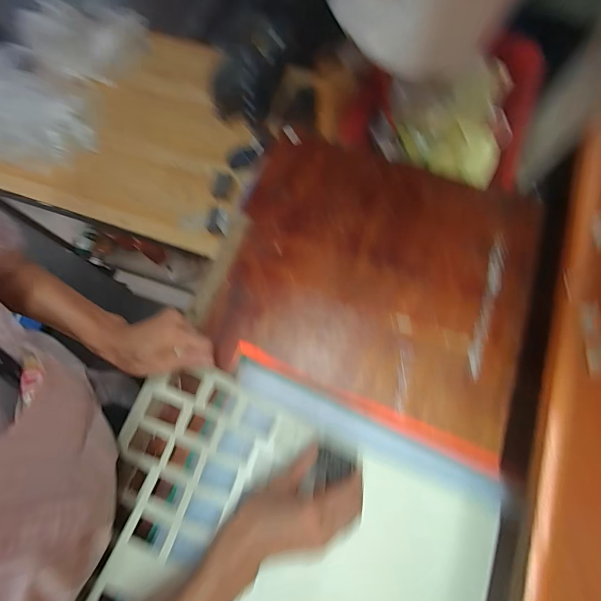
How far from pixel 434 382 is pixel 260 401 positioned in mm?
249

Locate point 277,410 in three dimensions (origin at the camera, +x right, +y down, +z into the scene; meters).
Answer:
(-0.029, 0.141, 0.436)

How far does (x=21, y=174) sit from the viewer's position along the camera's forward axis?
844 mm

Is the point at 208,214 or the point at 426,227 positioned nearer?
the point at 426,227

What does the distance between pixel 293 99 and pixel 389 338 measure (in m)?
0.77

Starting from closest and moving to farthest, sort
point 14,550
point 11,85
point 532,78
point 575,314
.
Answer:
1. point 14,550
2. point 575,314
3. point 532,78
4. point 11,85

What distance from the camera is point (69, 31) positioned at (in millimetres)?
924

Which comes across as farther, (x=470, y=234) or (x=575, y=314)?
(x=470, y=234)

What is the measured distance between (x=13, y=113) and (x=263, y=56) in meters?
0.61

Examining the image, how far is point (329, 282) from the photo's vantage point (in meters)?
0.55

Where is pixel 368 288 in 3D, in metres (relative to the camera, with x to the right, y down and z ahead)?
(0.108, -0.019, 0.538)

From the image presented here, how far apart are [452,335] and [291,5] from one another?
7.127 ft

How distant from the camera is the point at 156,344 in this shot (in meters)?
0.41

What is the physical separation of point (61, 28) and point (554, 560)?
1.40 metres

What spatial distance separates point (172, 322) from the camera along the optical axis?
41.8 centimetres

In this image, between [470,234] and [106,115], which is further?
[106,115]

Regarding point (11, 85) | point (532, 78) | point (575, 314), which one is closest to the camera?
point (575, 314)

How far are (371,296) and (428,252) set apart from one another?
115 millimetres

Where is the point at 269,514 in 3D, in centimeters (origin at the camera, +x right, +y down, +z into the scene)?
(-3.2, 21.8, 34.5)

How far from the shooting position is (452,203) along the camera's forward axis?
570mm

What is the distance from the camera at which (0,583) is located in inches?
8.92

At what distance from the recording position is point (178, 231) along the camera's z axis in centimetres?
81.3

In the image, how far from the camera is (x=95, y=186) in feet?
2.81
